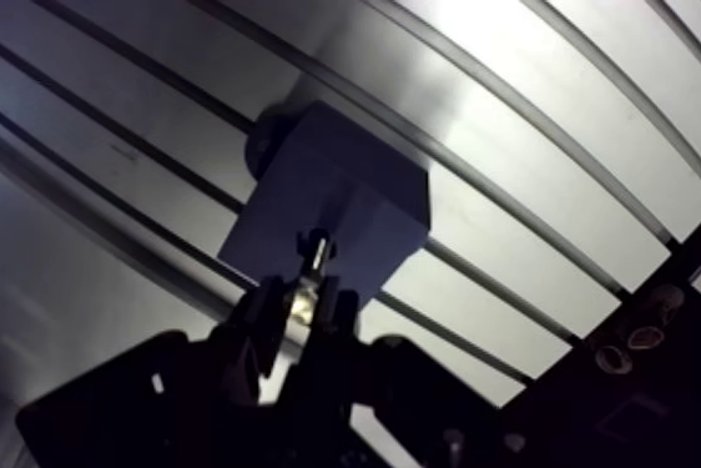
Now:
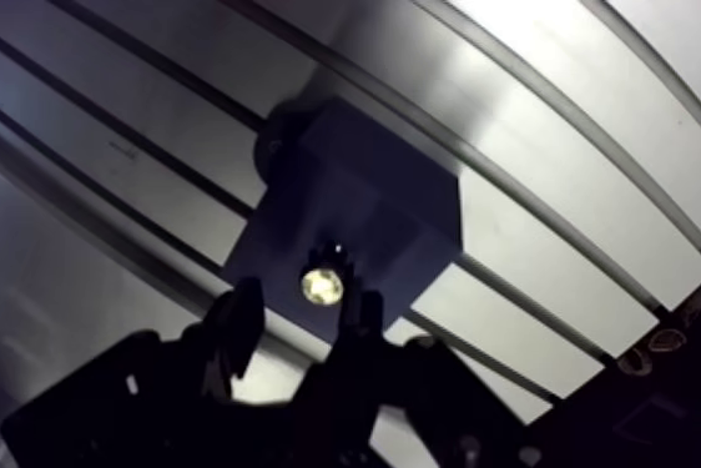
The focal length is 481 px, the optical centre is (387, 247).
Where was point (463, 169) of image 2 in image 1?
[432, 163]
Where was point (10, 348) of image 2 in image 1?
[7, 347]
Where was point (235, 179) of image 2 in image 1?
[227, 177]
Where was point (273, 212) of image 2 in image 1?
[262, 206]
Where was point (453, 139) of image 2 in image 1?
[422, 136]
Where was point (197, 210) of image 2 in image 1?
[192, 206]
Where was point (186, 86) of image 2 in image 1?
[182, 93]
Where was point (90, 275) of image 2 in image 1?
[89, 270]
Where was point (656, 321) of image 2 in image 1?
[619, 303]
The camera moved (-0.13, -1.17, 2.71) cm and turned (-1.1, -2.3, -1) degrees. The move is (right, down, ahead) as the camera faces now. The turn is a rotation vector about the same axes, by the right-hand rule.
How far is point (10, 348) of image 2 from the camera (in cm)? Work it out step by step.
Match in image 1: (7, 347)
Lens distortion: too large to triangulate
Depth by eye ≈ 35.4 cm
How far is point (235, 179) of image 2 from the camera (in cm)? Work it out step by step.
Match in image 1: (227, 177)
Lens distortion: too large to triangulate
Depth by eye ≈ 25.3 cm
